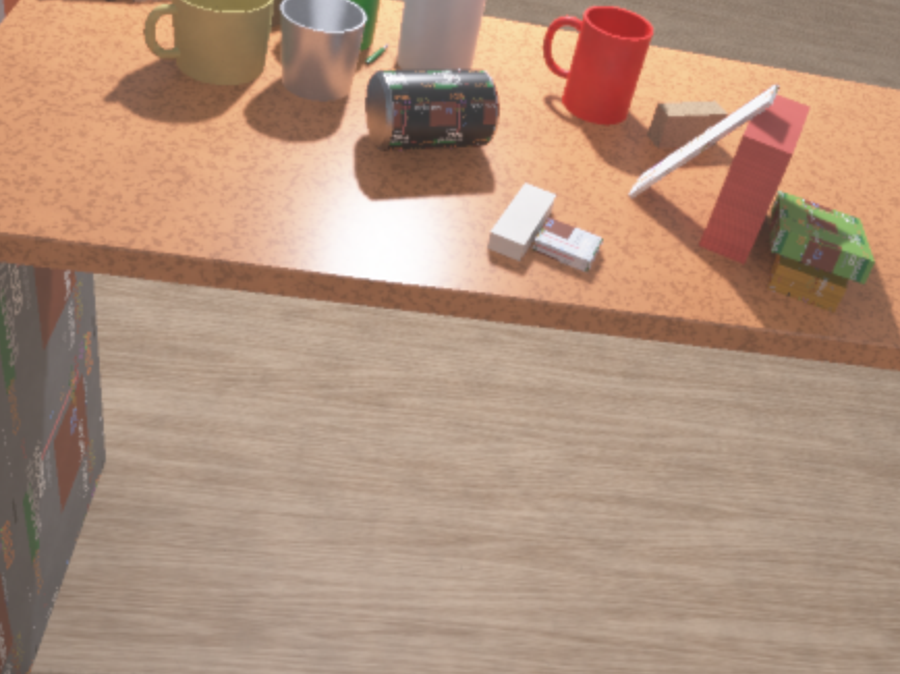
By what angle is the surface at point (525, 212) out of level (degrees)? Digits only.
0
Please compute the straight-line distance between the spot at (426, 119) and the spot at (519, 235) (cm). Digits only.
14.6
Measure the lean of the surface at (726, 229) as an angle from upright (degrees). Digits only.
0
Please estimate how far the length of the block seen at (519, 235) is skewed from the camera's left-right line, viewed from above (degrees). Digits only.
67
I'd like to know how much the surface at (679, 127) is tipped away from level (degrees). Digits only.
89
